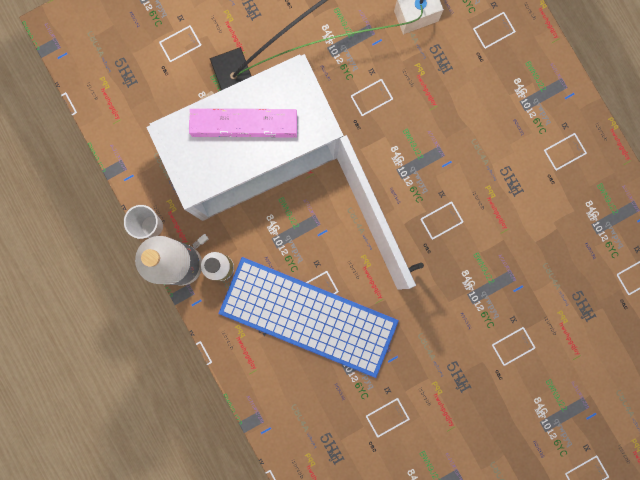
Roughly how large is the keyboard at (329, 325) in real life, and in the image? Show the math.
True size ≈ 35.5 cm
Edges: (230, 285), (386, 348)
Size in pixels = √((386 - 230)² + (348 - 285)²) = 168 px
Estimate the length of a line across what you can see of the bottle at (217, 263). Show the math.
True size ≈ 5.6 cm
Edges: (217, 252), (217, 280)
Size in pixels = 280 - 252 = 28 px
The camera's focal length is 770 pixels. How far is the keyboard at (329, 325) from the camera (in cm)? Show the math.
Distance = focal length × true size / size in pixels = 770 × 35.5 / 168 = 162.7 cm
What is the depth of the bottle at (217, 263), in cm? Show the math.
Distance = focal length × true size / size in pixels = 770 × 5.6 / 28 = 154.0 cm
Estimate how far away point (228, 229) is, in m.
1.650
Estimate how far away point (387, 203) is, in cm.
165.4
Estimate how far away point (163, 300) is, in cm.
225.9
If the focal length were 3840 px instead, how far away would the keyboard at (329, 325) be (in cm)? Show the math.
Distance = focal length × true size / size in pixels = 3840 × 35.5 / 168 = 811.4 cm
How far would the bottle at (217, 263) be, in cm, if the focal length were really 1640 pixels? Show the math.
Distance = focal length × true size / size in pixels = 1640 × 5.6 / 28 = 328.0 cm
